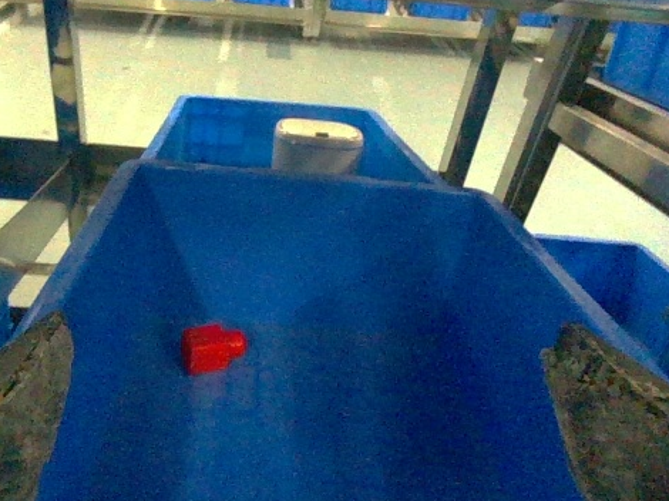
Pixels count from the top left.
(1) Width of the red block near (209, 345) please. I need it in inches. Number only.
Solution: 1.6
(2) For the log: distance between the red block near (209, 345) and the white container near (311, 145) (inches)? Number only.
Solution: 15.6
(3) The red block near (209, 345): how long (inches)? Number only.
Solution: 2.3
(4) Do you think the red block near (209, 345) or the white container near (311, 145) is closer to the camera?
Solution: red block
